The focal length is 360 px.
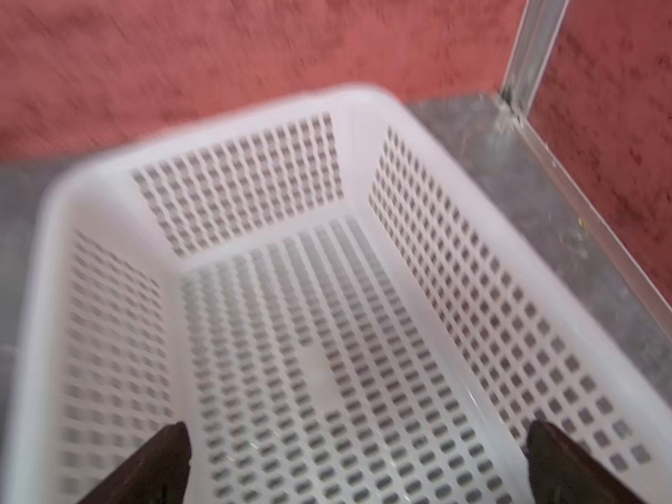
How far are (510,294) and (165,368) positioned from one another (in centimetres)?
23.7

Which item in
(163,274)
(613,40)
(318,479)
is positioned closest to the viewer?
(318,479)

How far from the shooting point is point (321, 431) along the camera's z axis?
25.1cm

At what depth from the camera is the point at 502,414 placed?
23.8cm

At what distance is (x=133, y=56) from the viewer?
1.353 ft

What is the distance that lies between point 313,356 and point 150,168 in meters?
0.184

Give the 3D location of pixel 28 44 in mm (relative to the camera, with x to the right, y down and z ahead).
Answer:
(-325, -206, 390)

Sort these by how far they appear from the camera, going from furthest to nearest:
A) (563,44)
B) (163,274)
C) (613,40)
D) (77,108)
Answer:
(77,108), (563,44), (613,40), (163,274)

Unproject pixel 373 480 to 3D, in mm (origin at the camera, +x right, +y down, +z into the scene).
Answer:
(25, 136, 233)

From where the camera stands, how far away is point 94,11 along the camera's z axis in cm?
37.5

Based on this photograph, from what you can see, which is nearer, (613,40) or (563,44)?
(613,40)

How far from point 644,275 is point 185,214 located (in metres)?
0.458

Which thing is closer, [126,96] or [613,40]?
[613,40]

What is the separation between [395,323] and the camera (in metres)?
0.292

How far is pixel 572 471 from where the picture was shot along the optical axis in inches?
2.96

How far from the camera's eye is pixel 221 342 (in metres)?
0.295

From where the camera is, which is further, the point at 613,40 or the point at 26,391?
the point at 613,40

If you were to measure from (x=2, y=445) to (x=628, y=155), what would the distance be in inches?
23.28

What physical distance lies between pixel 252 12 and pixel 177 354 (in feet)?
1.121

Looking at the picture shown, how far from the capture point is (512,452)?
9.16 inches

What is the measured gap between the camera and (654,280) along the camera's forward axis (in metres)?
0.350

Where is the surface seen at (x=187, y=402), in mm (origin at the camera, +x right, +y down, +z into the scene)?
(-105, 98, 261)

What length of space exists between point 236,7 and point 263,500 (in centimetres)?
42.9
